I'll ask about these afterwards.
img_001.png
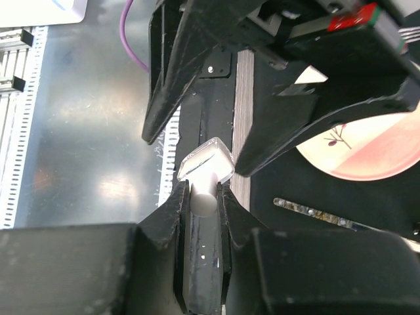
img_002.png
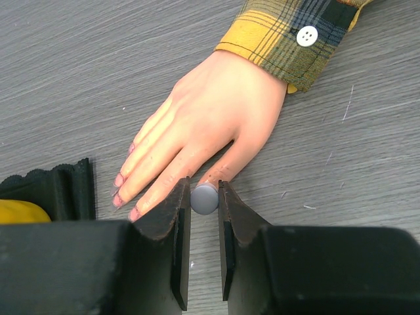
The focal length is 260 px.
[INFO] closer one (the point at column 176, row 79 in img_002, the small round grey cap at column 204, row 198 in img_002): the small round grey cap at column 204, row 198 in img_002
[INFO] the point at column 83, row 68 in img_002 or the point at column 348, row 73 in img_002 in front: the point at column 348, row 73 in img_002
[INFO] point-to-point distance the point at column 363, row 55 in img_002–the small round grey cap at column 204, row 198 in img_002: 6.4 in
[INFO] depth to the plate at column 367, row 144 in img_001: 14.9 in
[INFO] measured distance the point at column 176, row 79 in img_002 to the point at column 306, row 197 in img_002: 5.8 in
